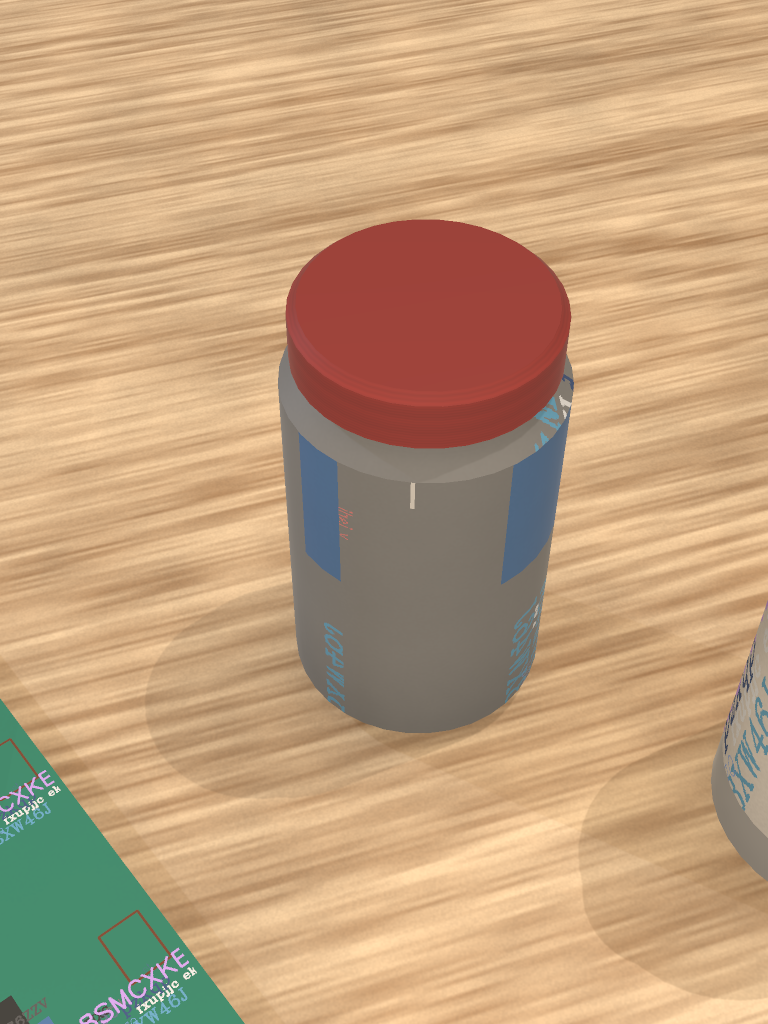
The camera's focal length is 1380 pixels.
| point (767, 501) depth estimate | 39.0 cm |
| measured depth of the jar at (422, 467) | 26.6 cm |
| camera depth of point (158, 88) | 53.1 cm |
| est. distance the jar at (422, 467) to point (451, 492) | 0.8 cm |
| point (373, 506) observed depth | 27.4 cm |
| point (325, 317) depth from viewpoint | 26.8 cm |
| distance point (373, 506) to point (767, 501) | 16.0 cm |
| point (421, 333) camera depth | 26.5 cm |
